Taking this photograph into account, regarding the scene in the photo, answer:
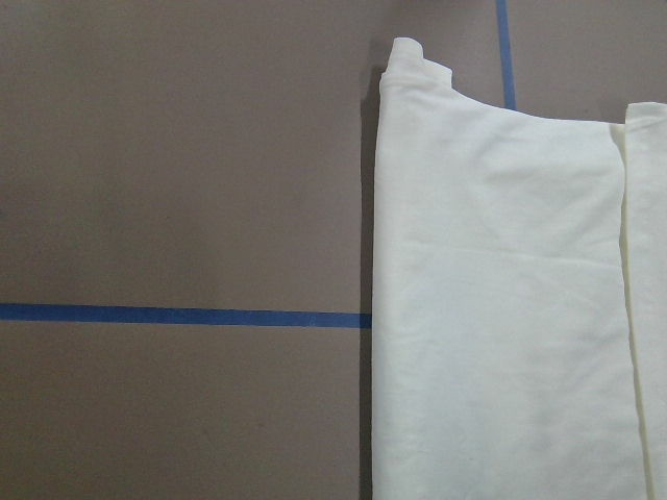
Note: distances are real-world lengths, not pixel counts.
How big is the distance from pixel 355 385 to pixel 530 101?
27.8 centimetres

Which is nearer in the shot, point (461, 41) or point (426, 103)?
point (426, 103)

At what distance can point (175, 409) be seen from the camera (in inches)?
11.62

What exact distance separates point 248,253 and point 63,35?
0.20m

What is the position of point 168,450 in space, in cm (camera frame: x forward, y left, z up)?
(28.9, 9.9, -11.8)

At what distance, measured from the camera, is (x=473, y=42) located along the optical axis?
1.344ft

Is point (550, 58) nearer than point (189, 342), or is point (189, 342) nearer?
point (189, 342)

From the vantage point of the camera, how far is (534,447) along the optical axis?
335 millimetres

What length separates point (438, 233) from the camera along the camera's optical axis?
35.7 centimetres

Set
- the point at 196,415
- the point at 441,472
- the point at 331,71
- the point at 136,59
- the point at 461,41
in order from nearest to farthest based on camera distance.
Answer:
the point at 196,415 < the point at 441,472 < the point at 136,59 < the point at 331,71 < the point at 461,41

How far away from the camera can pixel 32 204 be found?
0.30 metres

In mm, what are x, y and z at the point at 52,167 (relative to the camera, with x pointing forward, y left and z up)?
(313, 182, 55)

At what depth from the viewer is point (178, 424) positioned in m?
0.29

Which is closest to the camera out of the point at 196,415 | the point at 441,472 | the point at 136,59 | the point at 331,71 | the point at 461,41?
the point at 196,415

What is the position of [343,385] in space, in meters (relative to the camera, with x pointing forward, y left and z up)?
(0.320, -0.006, -0.088)

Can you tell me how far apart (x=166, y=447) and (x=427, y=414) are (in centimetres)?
16.7

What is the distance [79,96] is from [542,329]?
0.36 m

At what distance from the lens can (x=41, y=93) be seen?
12.70 inches

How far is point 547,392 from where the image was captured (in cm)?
34.6

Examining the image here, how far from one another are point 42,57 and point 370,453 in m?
0.34

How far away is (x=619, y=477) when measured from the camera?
0.34 metres

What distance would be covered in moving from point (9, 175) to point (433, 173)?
288 millimetres

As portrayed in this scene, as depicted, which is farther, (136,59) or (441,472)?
(136,59)
